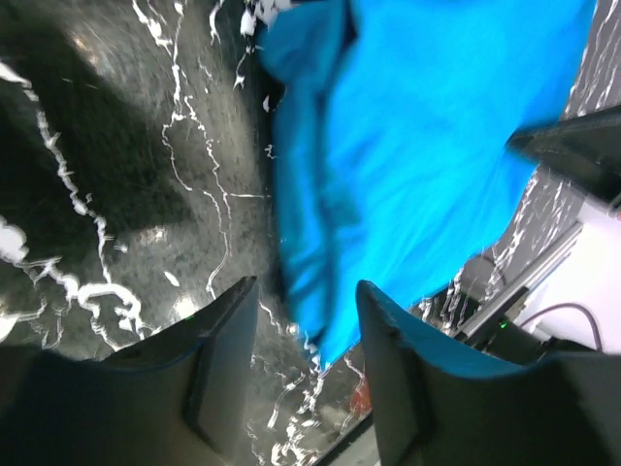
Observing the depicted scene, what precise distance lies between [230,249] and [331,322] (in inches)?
2.95

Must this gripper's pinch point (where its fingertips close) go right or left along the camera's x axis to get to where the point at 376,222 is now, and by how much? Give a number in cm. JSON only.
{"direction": "right", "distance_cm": 3.5}

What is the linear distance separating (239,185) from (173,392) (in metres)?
0.12

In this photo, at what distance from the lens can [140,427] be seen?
5.5 cm

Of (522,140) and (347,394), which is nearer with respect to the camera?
(522,140)

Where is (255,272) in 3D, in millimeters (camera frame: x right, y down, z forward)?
(-30, 19, 199)

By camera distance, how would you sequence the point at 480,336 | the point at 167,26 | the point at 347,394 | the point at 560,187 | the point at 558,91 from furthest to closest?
the point at 480,336, the point at 560,187, the point at 347,394, the point at 558,91, the point at 167,26

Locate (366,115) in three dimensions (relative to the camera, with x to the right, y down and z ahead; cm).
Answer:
(2.3, -5.2, 16.3)

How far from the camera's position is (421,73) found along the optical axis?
17.3 centimetres

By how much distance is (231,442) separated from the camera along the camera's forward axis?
104mm

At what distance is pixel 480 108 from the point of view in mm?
223

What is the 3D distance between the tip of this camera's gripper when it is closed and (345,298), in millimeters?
63

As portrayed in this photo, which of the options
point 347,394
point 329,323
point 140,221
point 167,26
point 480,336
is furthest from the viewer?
point 480,336

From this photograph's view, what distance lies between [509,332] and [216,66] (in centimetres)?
56.4

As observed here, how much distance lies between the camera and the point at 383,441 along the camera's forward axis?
10.0cm

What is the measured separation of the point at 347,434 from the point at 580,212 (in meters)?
0.62

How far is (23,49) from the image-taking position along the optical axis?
0.10 m

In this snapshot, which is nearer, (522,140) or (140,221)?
(140,221)

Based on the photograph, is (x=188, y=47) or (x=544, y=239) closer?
(x=188, y=47)

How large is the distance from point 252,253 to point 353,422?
28.9 cm

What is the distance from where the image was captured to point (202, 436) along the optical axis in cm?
7.6

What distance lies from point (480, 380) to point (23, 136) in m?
0.13

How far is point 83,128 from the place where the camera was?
11.9 centimetres

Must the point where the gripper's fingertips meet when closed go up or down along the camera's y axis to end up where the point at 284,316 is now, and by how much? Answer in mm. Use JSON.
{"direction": "down", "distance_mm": 30}

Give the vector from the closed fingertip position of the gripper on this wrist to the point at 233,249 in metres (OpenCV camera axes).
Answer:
(-0.036, -0.013, 0.033)

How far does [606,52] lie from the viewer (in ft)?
1.25

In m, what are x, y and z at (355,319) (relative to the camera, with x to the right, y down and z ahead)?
(0.027, 0.051, 0.231)
